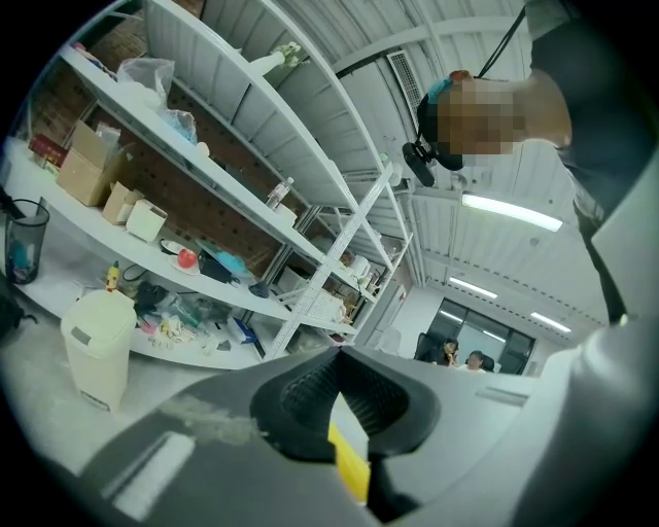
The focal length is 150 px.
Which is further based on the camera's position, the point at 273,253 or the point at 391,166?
the point at 273,253

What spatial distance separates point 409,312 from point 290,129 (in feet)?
17.976

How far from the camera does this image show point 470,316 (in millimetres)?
3982

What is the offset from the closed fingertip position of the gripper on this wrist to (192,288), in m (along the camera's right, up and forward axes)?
(-0.599, -0.032, 0.400)

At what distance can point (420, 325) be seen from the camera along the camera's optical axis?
4492mm

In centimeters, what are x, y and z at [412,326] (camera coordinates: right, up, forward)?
(252.7, -191.3, 458.7)

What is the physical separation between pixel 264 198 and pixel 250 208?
9.0 centimetres

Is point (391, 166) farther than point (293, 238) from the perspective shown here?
Yes

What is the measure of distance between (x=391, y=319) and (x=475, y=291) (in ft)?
10.769

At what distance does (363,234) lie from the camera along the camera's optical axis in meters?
1.356

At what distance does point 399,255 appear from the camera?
1823 mm

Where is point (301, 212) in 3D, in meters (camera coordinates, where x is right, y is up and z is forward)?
(-0.326, 0.544, 1.453)

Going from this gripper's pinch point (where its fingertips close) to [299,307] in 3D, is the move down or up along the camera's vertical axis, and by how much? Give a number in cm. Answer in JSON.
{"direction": "down", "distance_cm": 19.7}

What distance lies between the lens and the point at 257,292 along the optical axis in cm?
84.6

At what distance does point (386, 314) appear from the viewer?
2406 mm

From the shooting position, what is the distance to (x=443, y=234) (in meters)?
2.685

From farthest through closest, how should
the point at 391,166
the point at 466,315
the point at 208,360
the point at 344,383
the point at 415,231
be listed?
the point at 466,315 → the point at 415,231 → the point at 391,166 → the point at 208,360 → the point at 344,383

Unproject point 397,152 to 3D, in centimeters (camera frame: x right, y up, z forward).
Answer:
(73.4, 134.0, 148.9)

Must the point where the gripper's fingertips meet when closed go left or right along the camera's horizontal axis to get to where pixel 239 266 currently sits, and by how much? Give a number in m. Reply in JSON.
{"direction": "left", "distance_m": 0.514}

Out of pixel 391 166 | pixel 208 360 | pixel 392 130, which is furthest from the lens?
pixel 392 130

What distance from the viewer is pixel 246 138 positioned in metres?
0.837

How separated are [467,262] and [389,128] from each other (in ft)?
10.504

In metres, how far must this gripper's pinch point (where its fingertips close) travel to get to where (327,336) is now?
1.406

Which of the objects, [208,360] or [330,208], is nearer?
[208,360]

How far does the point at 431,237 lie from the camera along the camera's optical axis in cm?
300.5

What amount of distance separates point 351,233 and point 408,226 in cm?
202.5

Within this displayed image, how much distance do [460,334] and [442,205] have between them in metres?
4.194
